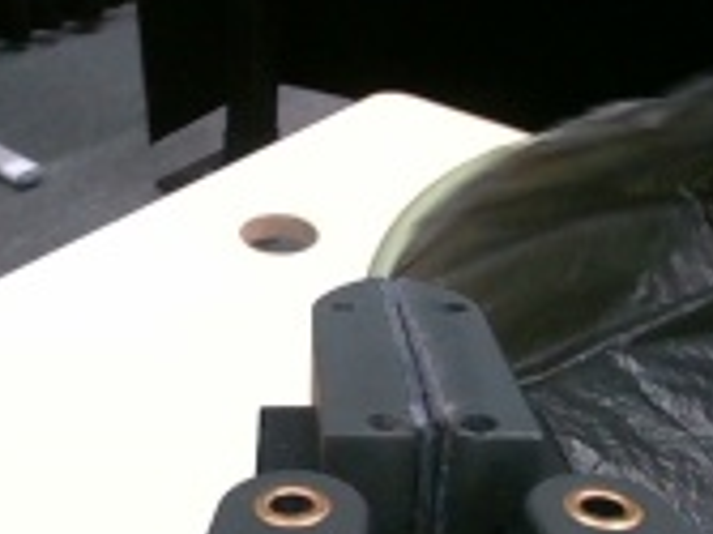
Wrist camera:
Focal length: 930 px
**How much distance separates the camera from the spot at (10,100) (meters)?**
2.327 m

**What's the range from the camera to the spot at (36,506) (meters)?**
0.385 m

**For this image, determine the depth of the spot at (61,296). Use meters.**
0.511 m

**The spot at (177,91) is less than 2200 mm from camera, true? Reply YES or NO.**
YES

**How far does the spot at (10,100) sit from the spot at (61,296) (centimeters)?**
200.2 cm

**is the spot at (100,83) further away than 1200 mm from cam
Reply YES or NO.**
YES

